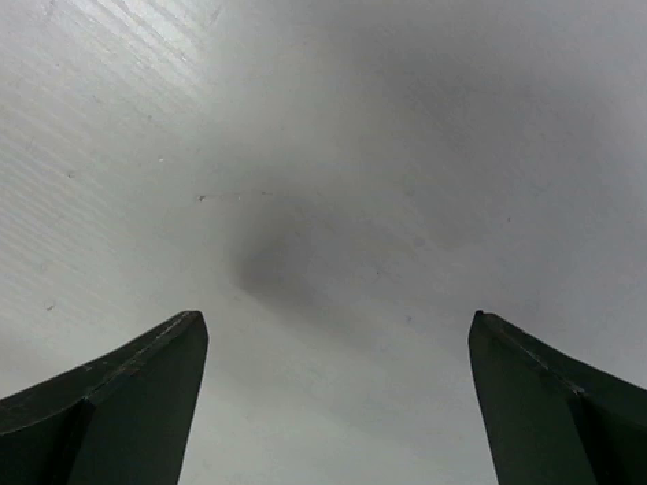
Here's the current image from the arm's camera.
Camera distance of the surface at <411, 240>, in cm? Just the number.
15.8
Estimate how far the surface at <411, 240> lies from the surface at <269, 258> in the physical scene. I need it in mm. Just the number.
43
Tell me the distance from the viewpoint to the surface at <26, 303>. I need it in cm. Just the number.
17.5
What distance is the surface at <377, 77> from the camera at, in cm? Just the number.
13.3
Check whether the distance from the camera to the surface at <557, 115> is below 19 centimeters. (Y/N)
Y
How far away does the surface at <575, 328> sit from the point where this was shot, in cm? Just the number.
17.5
